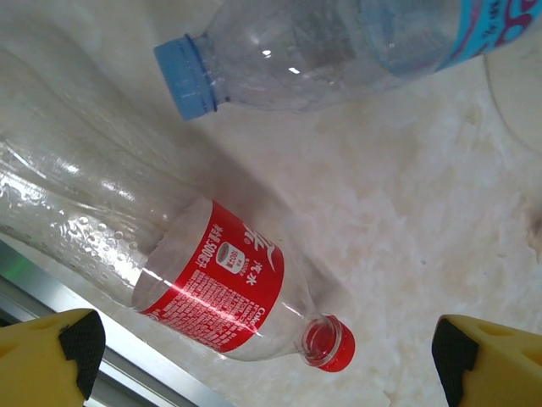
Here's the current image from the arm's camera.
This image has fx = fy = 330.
<question>Robot, how far are your fingertips from the blue label, in m? Roughly is fine. Leave out the unit.</question>
<answer>0.15</answer>
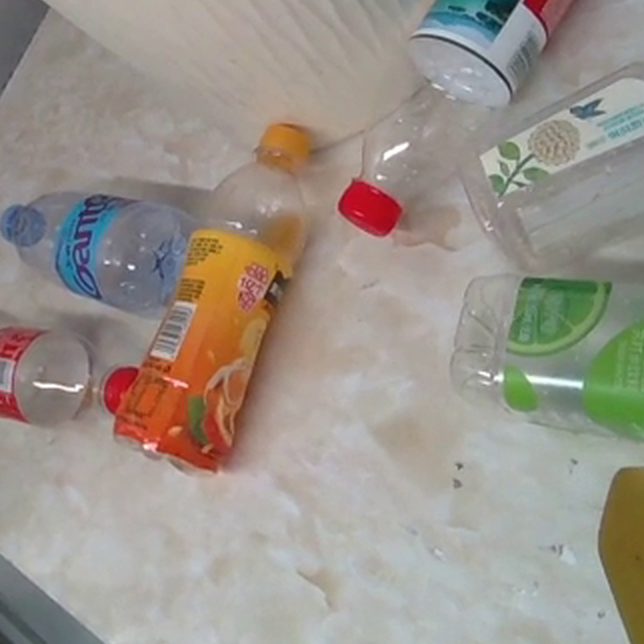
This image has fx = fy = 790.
<question>Robot, how far are your fingertips from the white printed label near (x=623, y=113), in m? Roughly is fine. Leave out the unit.</question>
<answer>0.31</answer>
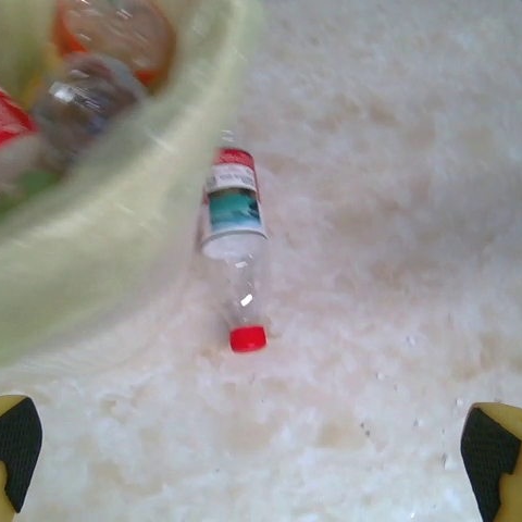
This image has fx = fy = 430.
<question>Robot, how far are your fingertips from the plastic bottle near (x=234, y=233), in m? Roughly is fine. Leave out the unit.</question>
<answer>0.30</answer>
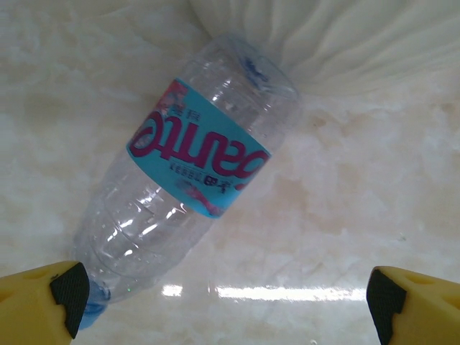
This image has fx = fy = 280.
<question>Robot, how far are your fingertips from the blue-capped bottle, in m? Roughly is fine. Leave out the unit.</question>
<answer>0.08</answer>
